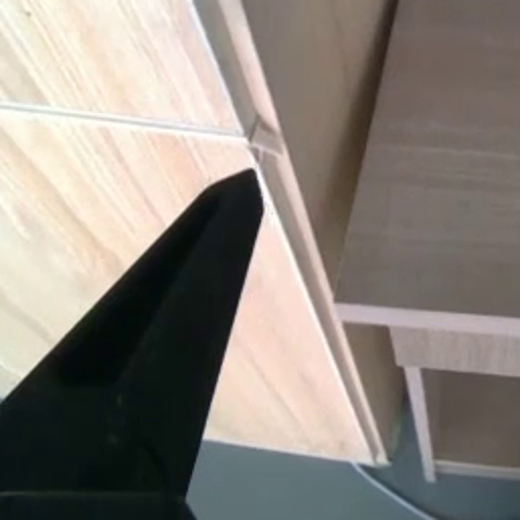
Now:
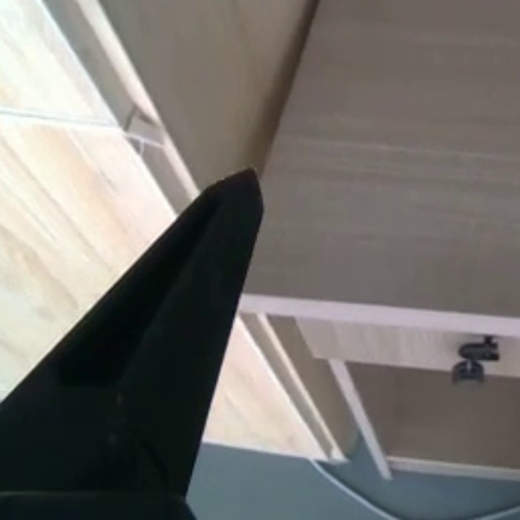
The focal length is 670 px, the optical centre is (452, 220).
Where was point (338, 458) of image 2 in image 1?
[382, 461]
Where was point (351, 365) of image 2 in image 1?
[425, 371]
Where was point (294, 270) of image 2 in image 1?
[400, 279]
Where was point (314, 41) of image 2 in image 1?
[397, 45]
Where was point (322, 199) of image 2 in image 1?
[421, 207]
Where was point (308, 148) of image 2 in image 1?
[402, 155]
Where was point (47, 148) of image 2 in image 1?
[161, 157]
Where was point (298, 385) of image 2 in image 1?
[360, 391]
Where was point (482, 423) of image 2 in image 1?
out of view
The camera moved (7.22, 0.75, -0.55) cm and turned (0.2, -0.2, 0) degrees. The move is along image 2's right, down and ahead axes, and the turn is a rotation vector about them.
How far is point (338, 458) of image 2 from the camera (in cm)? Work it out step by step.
Match in image 1: (382, 461)
Lens distortion: small
Without the rotation = (382, 461) rotated by (-0.2, 0.2, 0) degrees = (384, 464)
Parallax in x = 384 − 338 = 46 px
Pixels from centre = 384 − 452 = -68 px
Depth = (focal length × move right − pixels from centre × move ahead) / parallax = (670 × 7.22 − (-68) × (-0.55)) / 46 = (4837.4 − 37.4) / 46 = 4800 / 46 = 104.3 cm
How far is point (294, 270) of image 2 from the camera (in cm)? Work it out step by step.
Match in image 1: (400, 279)
Lens distortion: small
Without the rotation = (400, 279) rotated by (-0.2, 0.2, 0) degrees = (402, 281)
Parallax in x = 402 − 294 = 108 px
Pixels from centre = 402 − 452 = -50 px
Depth = (focal length × move right − pixels from centre × move ahead) / parallax = (670 × 7.22 − (-50) × (-0.55)) / 108 = (4837.4 − 27.5) / 108 = 4809.9 / 108 = 44.5 cm
